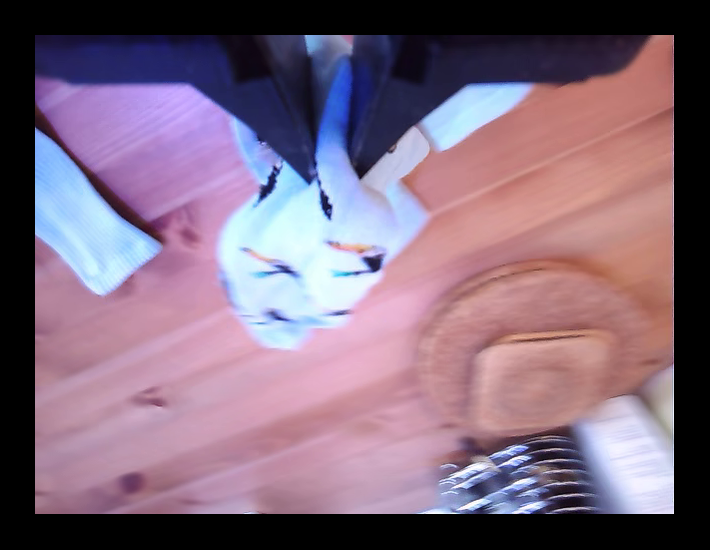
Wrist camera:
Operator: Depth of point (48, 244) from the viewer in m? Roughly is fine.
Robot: 0.26
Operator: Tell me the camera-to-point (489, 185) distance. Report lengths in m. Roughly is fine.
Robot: 0.24
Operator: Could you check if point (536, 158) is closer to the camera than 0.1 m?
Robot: no
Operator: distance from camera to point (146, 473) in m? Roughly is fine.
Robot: 0.35
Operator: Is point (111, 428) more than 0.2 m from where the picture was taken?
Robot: yes
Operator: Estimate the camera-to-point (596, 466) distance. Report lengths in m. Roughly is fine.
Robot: 0.29
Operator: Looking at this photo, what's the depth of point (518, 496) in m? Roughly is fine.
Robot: 0.32
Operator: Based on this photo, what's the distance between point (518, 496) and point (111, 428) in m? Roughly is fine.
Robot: 0.29
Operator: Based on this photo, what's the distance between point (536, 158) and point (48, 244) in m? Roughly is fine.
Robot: 0.27
